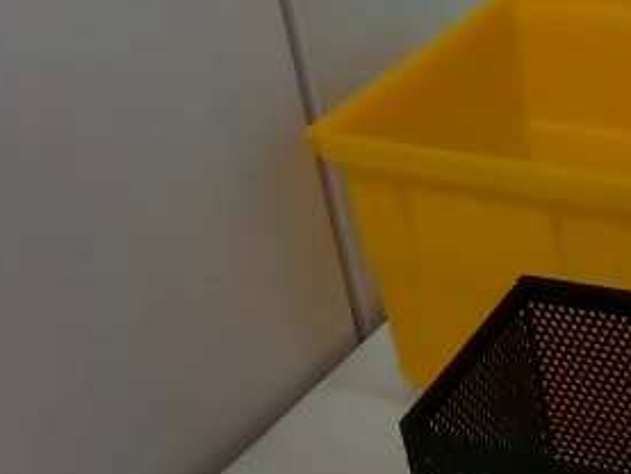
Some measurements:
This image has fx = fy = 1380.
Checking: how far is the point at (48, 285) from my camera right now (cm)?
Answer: Approx. 45.4 cm.
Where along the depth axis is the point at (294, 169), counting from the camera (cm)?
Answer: Approx. 54.0 cm.
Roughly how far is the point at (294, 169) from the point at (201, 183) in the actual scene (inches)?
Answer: Approx. 2.0 in.
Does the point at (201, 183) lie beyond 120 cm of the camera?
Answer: No.
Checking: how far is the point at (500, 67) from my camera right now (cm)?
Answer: Approx. 56.2 cm.
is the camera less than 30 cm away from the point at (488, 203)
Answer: No.
